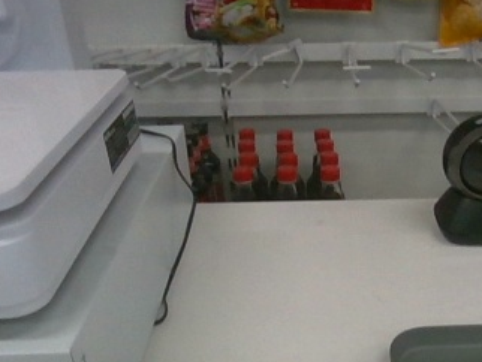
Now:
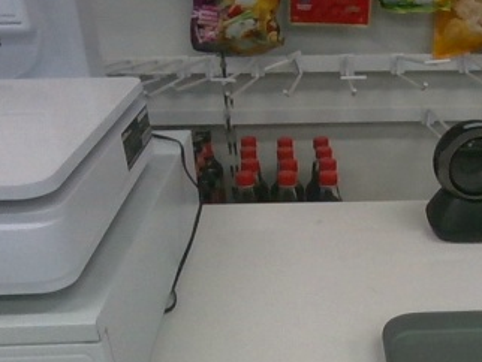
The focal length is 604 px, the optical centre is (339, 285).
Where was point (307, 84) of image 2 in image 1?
[308, 74]
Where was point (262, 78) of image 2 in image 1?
[261, 67]
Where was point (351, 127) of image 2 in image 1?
[353, 119]
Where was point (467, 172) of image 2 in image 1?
[479, 170]
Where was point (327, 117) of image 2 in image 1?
[328, 108]
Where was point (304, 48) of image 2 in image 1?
[304, 36]
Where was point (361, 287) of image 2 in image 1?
[366, 296]
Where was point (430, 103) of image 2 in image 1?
[436, 94]
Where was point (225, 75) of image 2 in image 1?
[221, 65]
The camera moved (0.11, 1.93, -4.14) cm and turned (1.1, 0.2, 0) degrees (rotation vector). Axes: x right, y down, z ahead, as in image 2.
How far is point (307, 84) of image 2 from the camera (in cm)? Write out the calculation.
In image 1: (308, 74)
Lens distortion: small
Corrected for the turn = (308, 74) rotated by (-1.1, -0.2, 0) degrees = (306, 87)
Disparity in y = 87 - 84 = 3 px, too small to triangulate
Depth by eye ~ 114.4 cm
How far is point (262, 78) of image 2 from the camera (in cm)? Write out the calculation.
In image 1: (261, 67)
Lens distortion: small
Corrected for the turn = (261, 67) rotated by (-1.1, -0.2, 0) degrees = (259, 80)
Disparity in x = 259 - 262 = -3 px, too small to triangulate
Depth by eye ~ 113.0 cm
